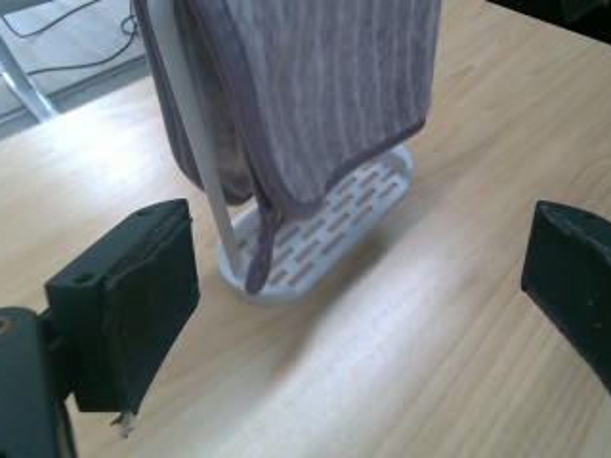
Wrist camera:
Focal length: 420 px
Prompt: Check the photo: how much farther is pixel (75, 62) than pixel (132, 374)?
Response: 155.0 centimetres

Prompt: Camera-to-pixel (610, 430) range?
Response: 20.0 centimetres

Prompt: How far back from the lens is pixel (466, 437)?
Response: 20.2 centimetres

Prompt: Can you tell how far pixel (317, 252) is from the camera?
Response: 27.1 centimetres

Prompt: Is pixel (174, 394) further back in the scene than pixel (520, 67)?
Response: No

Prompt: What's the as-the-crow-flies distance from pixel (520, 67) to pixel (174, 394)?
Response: 43.0 centimetres

